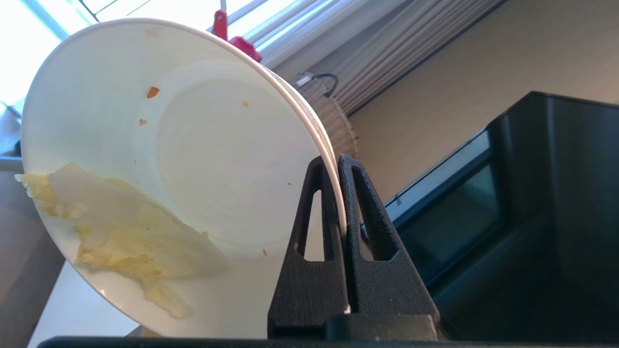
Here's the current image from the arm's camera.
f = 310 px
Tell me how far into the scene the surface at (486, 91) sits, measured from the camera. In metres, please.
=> 1.180 m.
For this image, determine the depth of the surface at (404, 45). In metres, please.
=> 1.532 m.
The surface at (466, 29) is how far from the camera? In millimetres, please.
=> 1628 mm.
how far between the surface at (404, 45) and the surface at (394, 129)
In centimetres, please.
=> 53.1 cm.
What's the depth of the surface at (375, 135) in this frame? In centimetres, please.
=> 131.5 cm.
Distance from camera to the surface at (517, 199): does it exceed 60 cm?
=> Yes.
